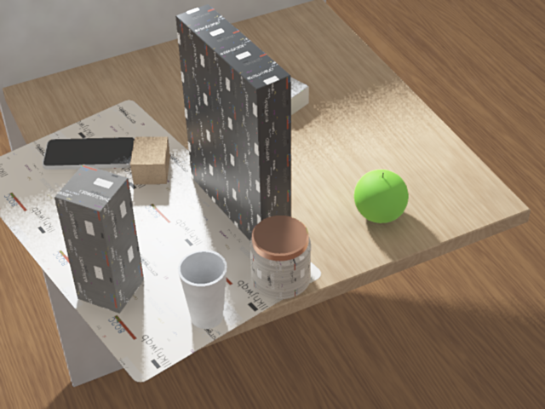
farther from camera: the cup at (203, 296) than the phone at (88, 152)? Answer yes or no. no
How far does the camera sit from the point at (83, 242)? Measure in m. Number only. 1.34
If I'm looking through this camera, how far away is the point at (416, 320)? Measure in m. Number only. 2.57
How much more distant than the point at (304, 246) is the point at (20, 156)? Measure in m. Number only. 0.29
Estimate how far from the lens the point at (219, 167) is. Measure in m. Number only. 1.51
Which is closest to the camera between the point at (442, 112) and the box at (150, 160)? box at (150, 160)
Let me know the depth of the point at (109, 163). Measure in m. Number only. 1.65
